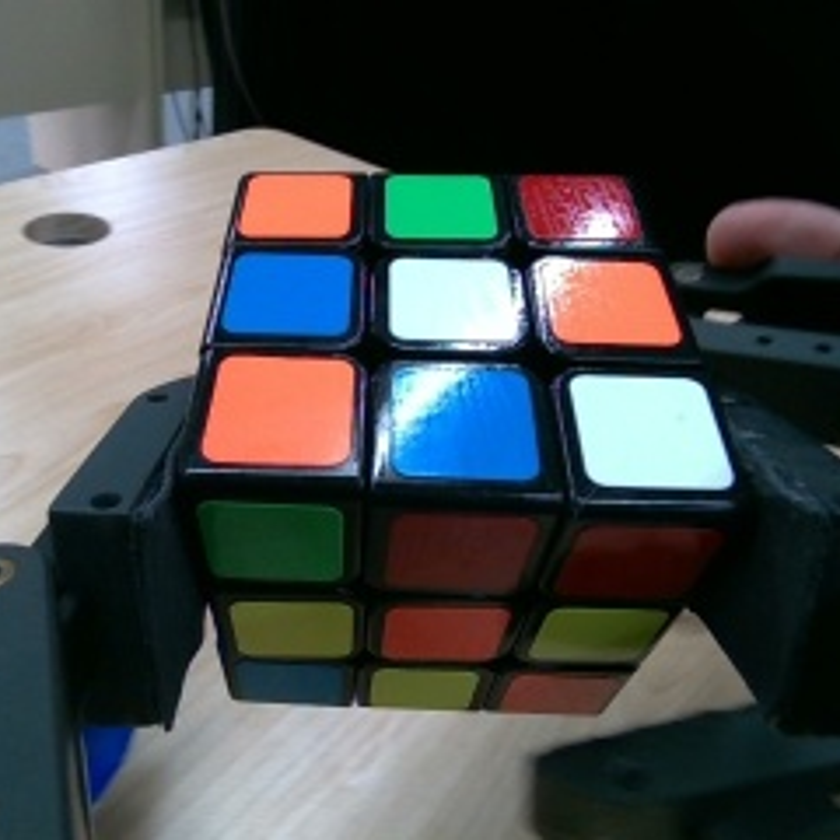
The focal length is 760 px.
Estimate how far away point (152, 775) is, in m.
0.196
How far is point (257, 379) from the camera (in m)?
0.083
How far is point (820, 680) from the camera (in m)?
0.066
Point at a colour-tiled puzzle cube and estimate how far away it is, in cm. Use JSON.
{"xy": [460, 481], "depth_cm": 7.5}
